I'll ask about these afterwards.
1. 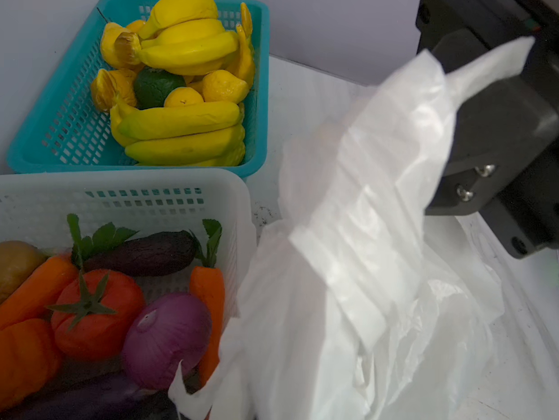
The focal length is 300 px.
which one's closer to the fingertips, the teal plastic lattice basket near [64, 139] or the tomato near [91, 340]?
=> the tomato
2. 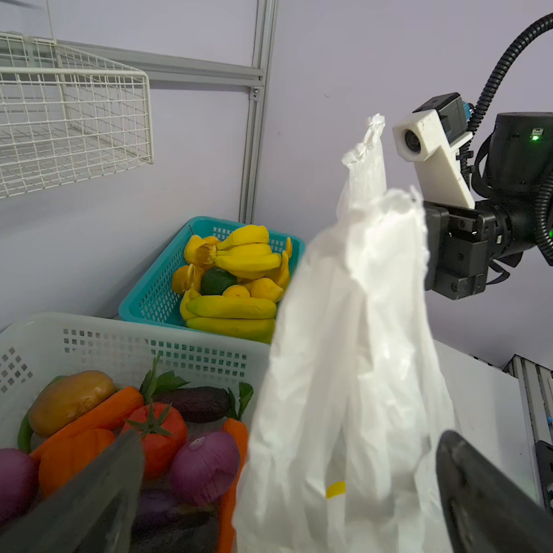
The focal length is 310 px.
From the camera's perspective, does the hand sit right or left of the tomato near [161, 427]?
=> right
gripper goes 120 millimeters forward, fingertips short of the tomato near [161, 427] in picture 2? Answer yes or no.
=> yes
